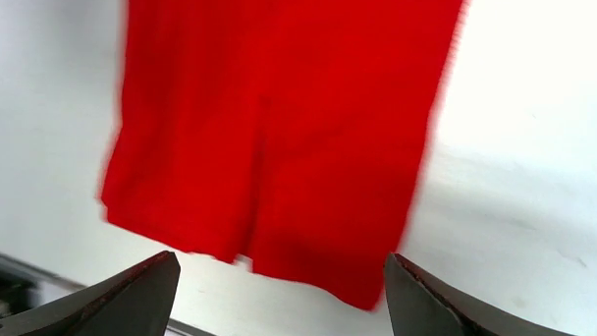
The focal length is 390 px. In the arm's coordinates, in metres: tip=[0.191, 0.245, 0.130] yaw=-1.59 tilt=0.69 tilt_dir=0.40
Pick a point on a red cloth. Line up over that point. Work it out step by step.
Red cloth: pixel (278, 95)
Spot straight below the gripper: (343, 202)
Error right in the image ≈ -0.045 m
Error up in the image ≈ 0.067 m
Image right, in the arm's axes = (cos(yaw), sin(yaw)) = (cos(-1.59), sin(-1.59)) = (-0.019, -1.000)
Image up, in the arm's axes = (-sin(yaw), cos(yaw)) = (1.000, -0.019)
Move = error right · image right + error up · image up = -0.045 · (-0.019, -1.000) + 0.067 · (1.000, -0.019) = (0.068, 0.044) m
Goal = tip + move = (0.191, 0.245) + (0.068, 0.044) = (0.259, 0.289) m
Length of the move = √(0.068² + 0.044²) = 0.081 m
Lined up already (within 0.02 m)? 0.081 ≥ 0.02, so no
